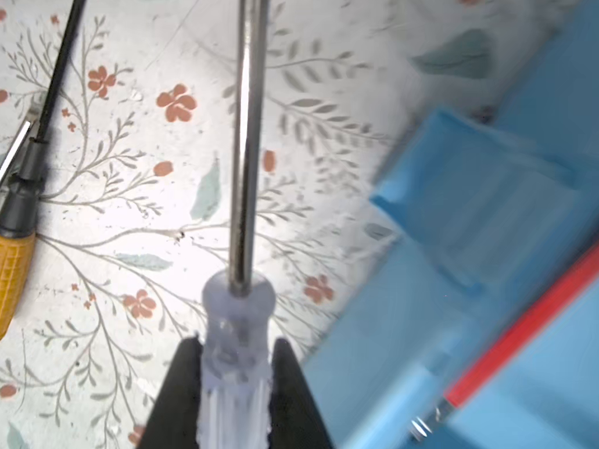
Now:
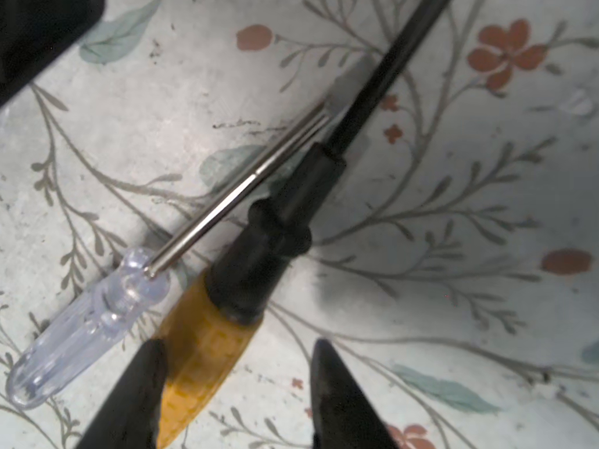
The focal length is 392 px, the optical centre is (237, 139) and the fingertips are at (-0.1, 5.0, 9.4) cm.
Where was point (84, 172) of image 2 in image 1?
out of view
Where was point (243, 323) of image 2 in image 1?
[15, 237]
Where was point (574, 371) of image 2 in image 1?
[192, 226]
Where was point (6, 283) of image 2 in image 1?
out of view
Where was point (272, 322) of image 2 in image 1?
[48, 249]
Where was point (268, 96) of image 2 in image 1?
[13, 122]
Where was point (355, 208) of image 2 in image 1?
[68, 169]
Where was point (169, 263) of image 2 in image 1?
out of view
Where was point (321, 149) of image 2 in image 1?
[33, 140]
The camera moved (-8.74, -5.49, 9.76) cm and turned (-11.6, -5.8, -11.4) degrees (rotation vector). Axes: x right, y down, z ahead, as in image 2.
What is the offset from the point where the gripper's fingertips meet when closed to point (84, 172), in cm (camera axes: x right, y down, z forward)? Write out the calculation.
In image 1: out of view, so can't triangulate
Depth by eye ≈ 11.1 cm
Right of the camera = (x - centre x) · depth / focal length = (84 - 237) · 11.1 / 392 = -4.3 cm
Down from the camera = (y - centre y) · depth / focal length = (172 - 139) · 11.1 / 392 = 0.9 cm
From the fingertips = (right, down, depth) - fingertips = (-4.3, 0.9, 11.1) - (-0.1, 5.0, 9.4) = (-4.2, -4.1, 1.7) cm
If I closed now, would that point be between the fingertips? no
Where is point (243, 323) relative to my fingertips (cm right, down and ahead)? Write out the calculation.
In image 1: (15, 237)
Lens distortion: small
Without the rotation = (15, 237) rotated by (11.6, 5.8, 11.4) degrees = (62, 115)
Parallax in y = 115 - 323 = -208 px
Pixels from centre = 115 - 139 = -24 px
Depth = (focal length · move down - pixels from centre · move ahead) / parallax = (392 · (-5.49) - (-24) · 9.76) / (-208) = (-2152.08 - (-234.24)) / (-208) = -1917.84 / (-208) = 9.2 cm
Right of the camera ≈ 0.1 cm
Down from the camera ≈ 4.1 cm
From the fingertips = (right, down, depth) - fingertips = (0.1, 4.1, 9.2) - (-0.1, 5.0, 9.4) = (0.2, -0.9, -0.2) cm
If I closed now, would that point be between the fingertips? yes
